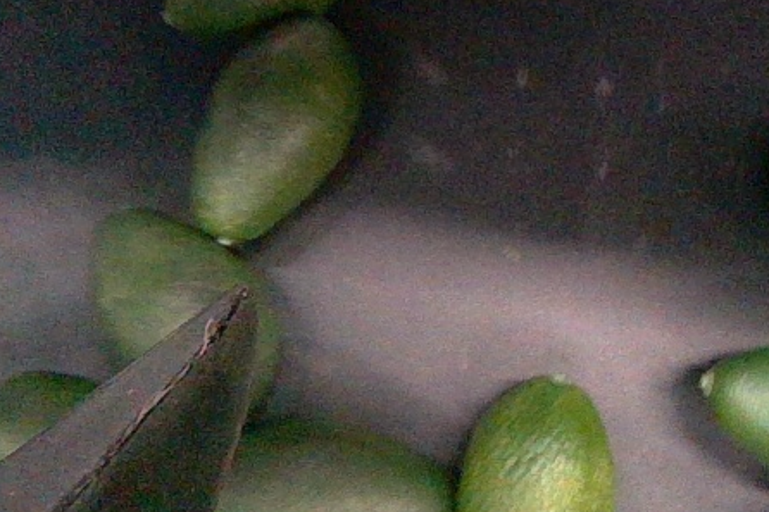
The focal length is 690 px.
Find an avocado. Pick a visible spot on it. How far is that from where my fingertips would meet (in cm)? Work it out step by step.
Where the fingertips would meet: at (534, 314), depth: about 10.0 cm
Avocado: at (538, 474), depth: about 23.1 cm
Ahead = object depth - fingertip depth = 23.1 - 10.0 = 13.1 cm
Right of the fingertips: about 1.2 cm
Down from the fingertips: about 8.4 cm
Total distance = sqrt(ahead^2 + right^2 + down^2) = sqrt(13.1^2 + 1.2^2 + 8.4^2) = 15.6 cm
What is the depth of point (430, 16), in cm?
33.4
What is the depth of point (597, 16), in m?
0.338
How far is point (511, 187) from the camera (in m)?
0.314
